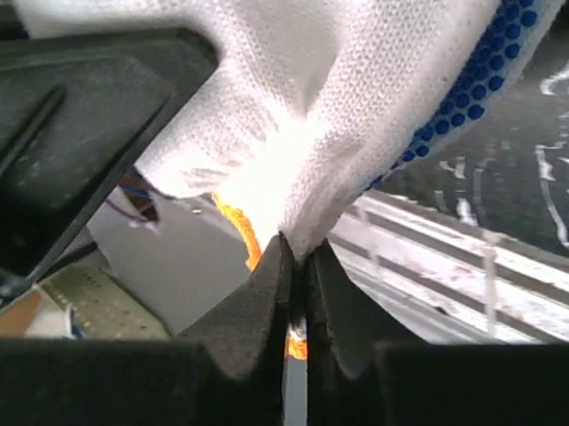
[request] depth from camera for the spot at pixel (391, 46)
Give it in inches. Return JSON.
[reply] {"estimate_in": 4.0}
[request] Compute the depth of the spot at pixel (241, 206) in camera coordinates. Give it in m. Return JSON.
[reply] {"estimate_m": 0.155}
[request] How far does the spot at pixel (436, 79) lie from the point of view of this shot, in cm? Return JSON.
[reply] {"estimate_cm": 10.5}
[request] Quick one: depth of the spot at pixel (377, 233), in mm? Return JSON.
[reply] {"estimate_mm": 285}
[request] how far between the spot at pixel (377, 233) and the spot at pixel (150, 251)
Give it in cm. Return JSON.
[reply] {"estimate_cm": 38.4}
